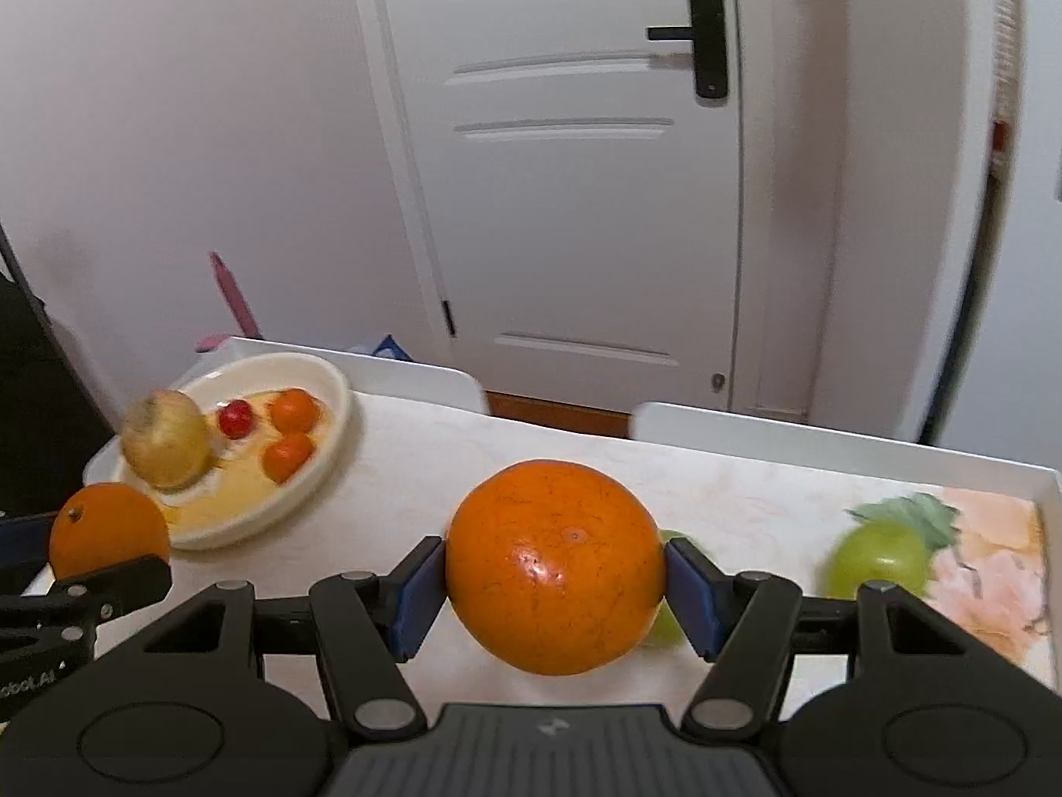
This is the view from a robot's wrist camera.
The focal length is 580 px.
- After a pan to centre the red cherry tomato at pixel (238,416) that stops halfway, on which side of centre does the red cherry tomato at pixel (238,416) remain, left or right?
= left
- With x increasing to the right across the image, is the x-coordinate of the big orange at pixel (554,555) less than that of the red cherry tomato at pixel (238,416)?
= no
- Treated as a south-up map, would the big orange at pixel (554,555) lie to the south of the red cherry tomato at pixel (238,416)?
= no
